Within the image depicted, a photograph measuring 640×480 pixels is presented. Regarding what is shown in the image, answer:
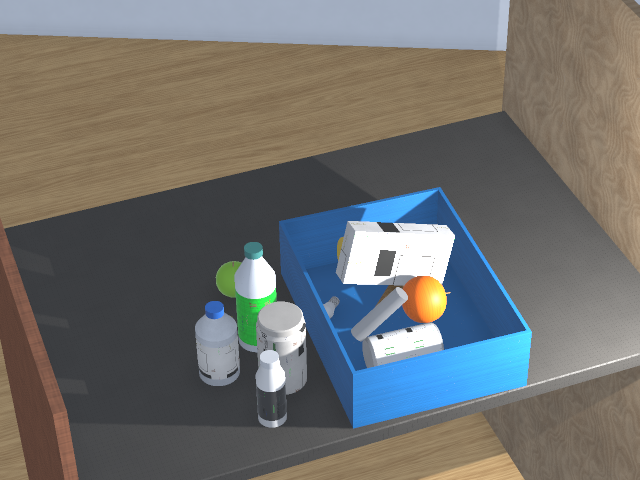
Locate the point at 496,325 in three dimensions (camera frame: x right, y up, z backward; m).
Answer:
(0.296, -0.144, -2.566)

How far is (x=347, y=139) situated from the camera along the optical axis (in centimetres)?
455.0

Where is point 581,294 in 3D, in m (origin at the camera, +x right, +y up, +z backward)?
(0.458, -0.095, -2.674)

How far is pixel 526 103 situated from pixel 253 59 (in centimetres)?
201.7

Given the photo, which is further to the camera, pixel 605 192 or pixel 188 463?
pixel 605 192

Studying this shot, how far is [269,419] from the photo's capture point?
242.8 cm

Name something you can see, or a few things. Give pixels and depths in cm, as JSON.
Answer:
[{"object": "bottle", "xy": [252, 293], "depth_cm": 249.0}, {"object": "can", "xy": [401, 344], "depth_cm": 249.0}]

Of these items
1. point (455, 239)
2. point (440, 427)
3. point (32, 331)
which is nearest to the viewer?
point (32, 331)

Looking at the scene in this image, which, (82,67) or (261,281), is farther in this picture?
(82,67)

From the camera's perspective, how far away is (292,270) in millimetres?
2630

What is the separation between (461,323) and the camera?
8.586ft

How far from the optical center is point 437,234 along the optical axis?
2.539 metres

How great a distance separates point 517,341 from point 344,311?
34.9 centimetres

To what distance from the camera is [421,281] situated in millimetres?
2512

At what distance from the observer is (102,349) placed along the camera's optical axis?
258.6cm

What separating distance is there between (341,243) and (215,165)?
1.914 metres

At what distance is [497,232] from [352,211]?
29.9cm

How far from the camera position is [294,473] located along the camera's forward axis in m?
3.534
